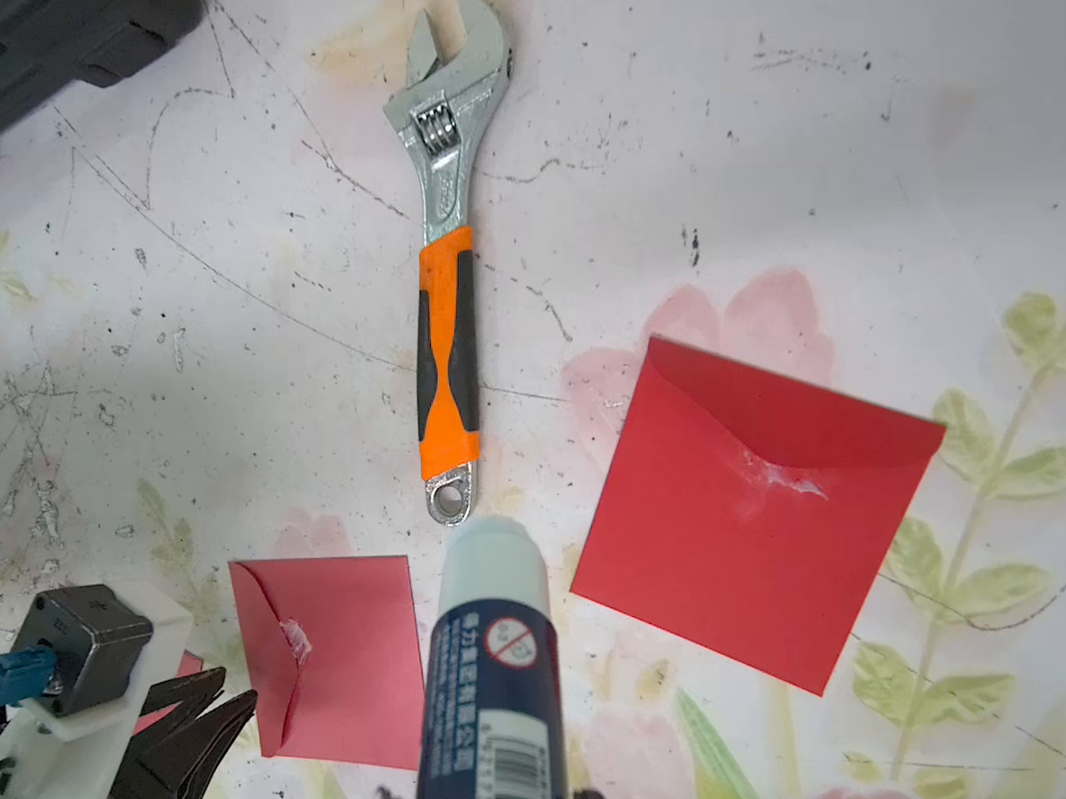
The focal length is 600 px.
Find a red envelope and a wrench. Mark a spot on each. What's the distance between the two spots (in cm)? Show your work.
Red envelope: at (761, 483), depth ≈ 24.1 cm
Wrench: at (439, 113), depth ≈ 24.4 cm
Difference across the image ≈ 19.1 cm
Depth difference = 24.4 - 24.1 = 0.3 cm
Distance = √(difference across the image² + depth difference²) = √(19.1² + 0.3²) = 19.1 cm
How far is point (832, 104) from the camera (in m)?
0.213
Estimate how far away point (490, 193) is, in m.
0.255
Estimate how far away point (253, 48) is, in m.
0.277
